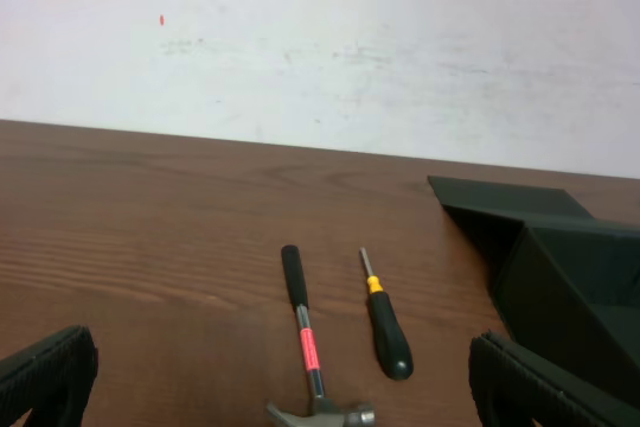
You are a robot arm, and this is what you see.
[INFO] the screwdriver at (391, 344) depth (from camera) (cm): 28.1
